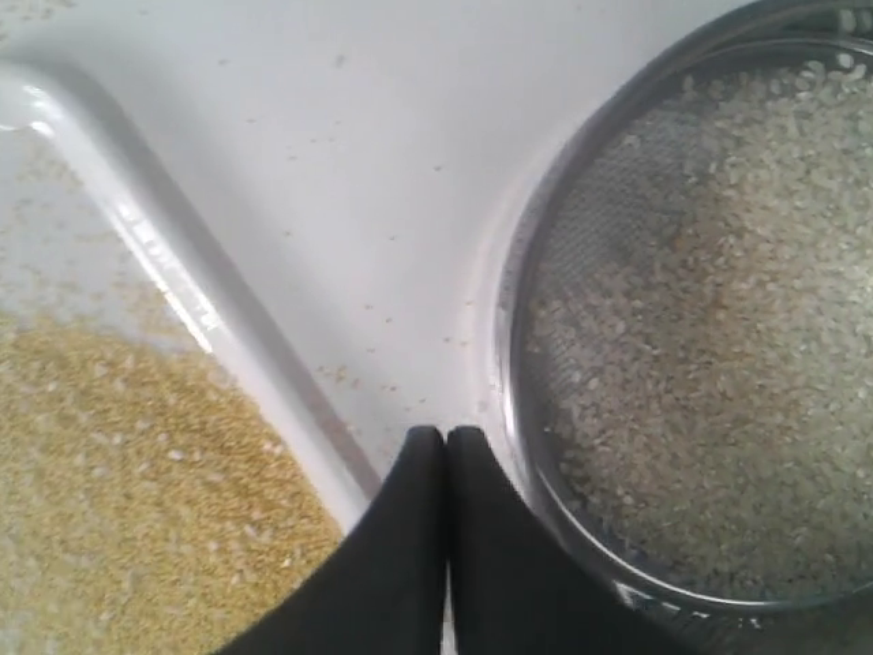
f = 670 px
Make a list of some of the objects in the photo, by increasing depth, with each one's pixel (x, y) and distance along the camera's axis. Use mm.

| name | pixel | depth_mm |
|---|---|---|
| white plastic tray | [124, 217] | 215 |
| round metal sieve | [618, 197] | 221 |
| golden grain | [149, 505] | 222 |

